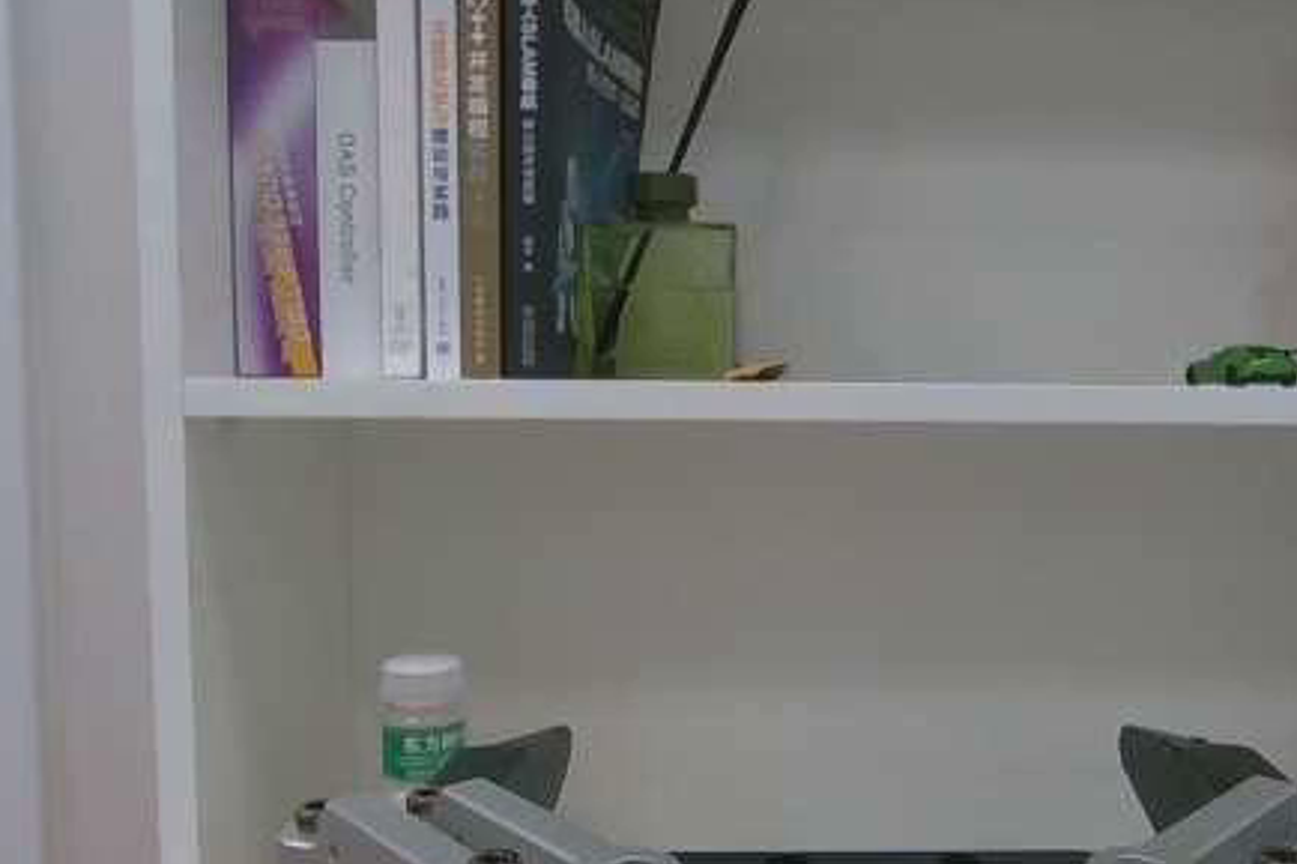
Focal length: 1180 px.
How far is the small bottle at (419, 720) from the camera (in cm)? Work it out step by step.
Actual size ≈ 3.8 cm
Edges: (384, 720), (464, 720)
Size in pixels = 464 - 384 = 80 px
Distance = focal length × actual size / size in pixels = 1180 × 3.8 / 80 = 56.0 cm
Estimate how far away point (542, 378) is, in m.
0.604
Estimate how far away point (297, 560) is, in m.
0.681
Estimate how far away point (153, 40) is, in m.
0.520
